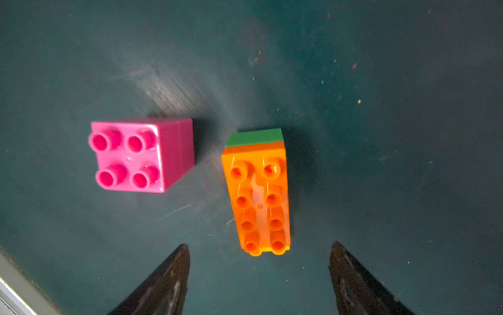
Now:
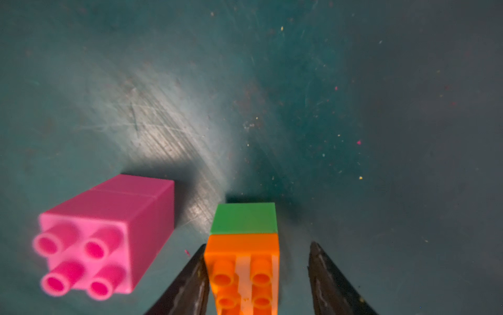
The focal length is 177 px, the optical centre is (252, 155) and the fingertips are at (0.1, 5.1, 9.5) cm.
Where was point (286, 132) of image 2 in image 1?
[287, 63]
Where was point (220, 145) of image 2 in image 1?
[230, 81]
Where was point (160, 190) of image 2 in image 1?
[182, 120]
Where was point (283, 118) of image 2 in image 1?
[283, 50]
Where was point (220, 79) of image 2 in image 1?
[225, 20]
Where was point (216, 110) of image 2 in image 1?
[223, 49]
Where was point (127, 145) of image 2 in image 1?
[152, 89]
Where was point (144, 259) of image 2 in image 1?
[172, 172]
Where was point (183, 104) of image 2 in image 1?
[195, 47]
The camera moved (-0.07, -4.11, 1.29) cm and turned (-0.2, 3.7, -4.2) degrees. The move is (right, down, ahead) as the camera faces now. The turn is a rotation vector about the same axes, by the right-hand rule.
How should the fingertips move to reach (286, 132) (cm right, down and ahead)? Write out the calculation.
Same point in image 1: (287, 63)
Lens distortion: small
With the camera's turn undone = (287, 63) rotated by (0.2, -3.7, 4.2) degrees = (282, 66)
Shift in y = 66 − 132 = -66 px
Pixels from centre = 66 − 155 = -89 px
Depth = (focal length × move down − pixels from centre × move ahead) ÷ shift = (177 × (-4.11) − (-89) × 1.29) ÷ (-66) = (-727.47 − (-114.81)) ÷ (-66) = -612.66 ÷ (-66) = 9.3 cm
Right of the camera = (x − centre x) × depth ÷ focal length = (286 − 252) × 9.3 ÷ 177 = 1.8 cm
Down from the camera = (y − centre y) × depth ÷ focal length = (132 − 155) × 9.3 ÷ 177 = -1.2 cm
Offset = (right, down, depth) − fingertips = (1.8, -1.2, 9.3) − (0.1, 5.1, 9.5) = (1.7, -6.3, -0.2) cm
Between the fingers? no
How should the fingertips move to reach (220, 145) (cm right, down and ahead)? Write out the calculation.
Same point in image 1: (230, 81)
Lens distortion: small
With the camera's turn undone = (230, 81) rotated by (0.2, -3.7, 4.2) degrees = (224, 78)
Shift in y = 78 − 145 = -67 px
Pixels from centre = 78 − 155 = -77 px
Depth = (focal length × move down − pixels from centre × move ahead) ÷ shift = (177 × (-4.11) − (-77) × 1.29) ÷ (-67) = (-727.47 − (-99.33)) ÷ (-67) = -628.14 ÷ (-67) = 9.4 cm
Right of the camera = (x − centre x) × depth ÷ focal length = (220 − 252) × 9.4 ÷ 177 = -1.7 cm
Down from the camera = (y − centre y) × depth ÷ focal length = (145 − 155) × 9.4 ÷ 177 = -0.5 cm
Offset = (right, down, depth) − fingertips = (-1.7, -0.5, 9.4) − (0.1, 5.1, 9.5) = (-1.8, -5.6, -0.1) cm
Between the fingers? no
